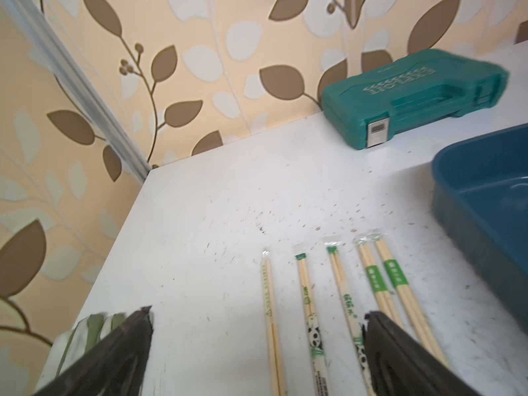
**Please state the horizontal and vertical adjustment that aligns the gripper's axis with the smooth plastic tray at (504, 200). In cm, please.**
Move the gripper 27.6 cm right and 2.7 cm down.

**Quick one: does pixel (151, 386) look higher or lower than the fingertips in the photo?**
Pixel (151, 386) is lower in the photo.

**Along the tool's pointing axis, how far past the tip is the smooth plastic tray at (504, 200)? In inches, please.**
Looks like 6.2 in.

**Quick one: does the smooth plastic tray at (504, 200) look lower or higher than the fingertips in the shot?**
The smooth plastic tray at (504, 200) is higher in the shot.

